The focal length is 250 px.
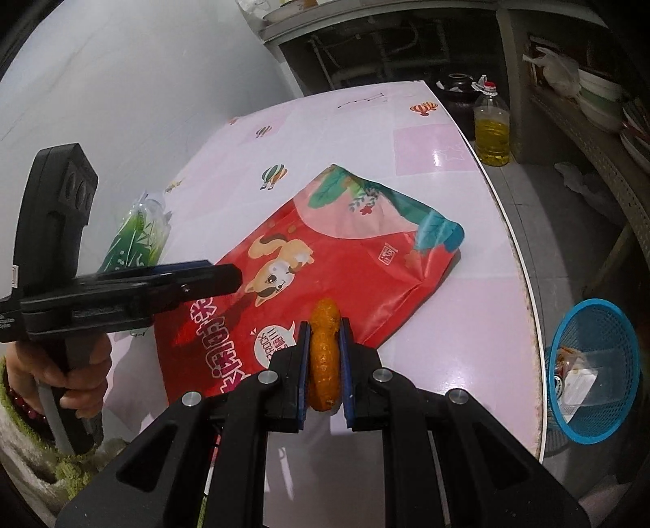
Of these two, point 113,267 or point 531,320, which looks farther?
point 113,267

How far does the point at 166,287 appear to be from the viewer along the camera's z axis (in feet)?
0.369

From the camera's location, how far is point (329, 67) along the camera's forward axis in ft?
3.872

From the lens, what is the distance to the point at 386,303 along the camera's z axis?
0.128 metres

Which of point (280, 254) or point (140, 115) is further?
point (140, 115)

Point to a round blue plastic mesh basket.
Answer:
[589,321]

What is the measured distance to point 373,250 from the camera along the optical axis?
14.9 centimetres

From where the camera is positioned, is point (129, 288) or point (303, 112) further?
point (303, 112)

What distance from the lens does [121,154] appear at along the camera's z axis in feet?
1.271

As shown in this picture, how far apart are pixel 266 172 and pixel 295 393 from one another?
10.88 inches

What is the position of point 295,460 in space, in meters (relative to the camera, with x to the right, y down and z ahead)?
(-0.013, 0.094, 0.095)

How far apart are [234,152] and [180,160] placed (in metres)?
0.272

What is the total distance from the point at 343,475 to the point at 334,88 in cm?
172.7

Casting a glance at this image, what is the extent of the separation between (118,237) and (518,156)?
123.3 centimetres

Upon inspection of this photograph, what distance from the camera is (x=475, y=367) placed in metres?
0.092

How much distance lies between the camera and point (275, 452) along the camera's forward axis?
10.1 cm

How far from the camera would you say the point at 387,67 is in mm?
1000

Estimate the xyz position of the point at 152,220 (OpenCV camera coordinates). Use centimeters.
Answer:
(-22.7, -6.4, 27.5)
